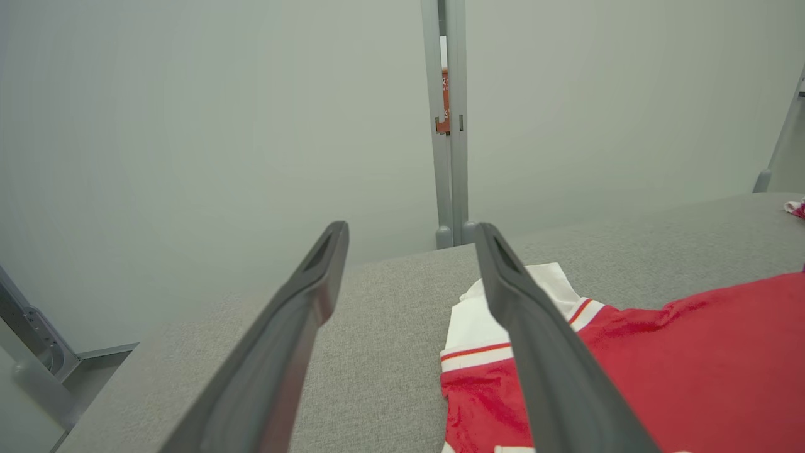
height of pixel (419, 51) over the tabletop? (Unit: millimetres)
279 millimeters
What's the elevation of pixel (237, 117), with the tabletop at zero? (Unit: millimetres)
208 millimeters
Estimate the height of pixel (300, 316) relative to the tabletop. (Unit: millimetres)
178 millimeters
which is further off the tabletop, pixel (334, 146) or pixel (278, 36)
pixel (278, 36)
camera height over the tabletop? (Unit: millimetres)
224 millimeters
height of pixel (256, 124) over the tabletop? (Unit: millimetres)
191 millimeters
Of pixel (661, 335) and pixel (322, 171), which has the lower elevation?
pixel (661, 335)
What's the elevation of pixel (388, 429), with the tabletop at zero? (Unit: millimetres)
0 millimeters
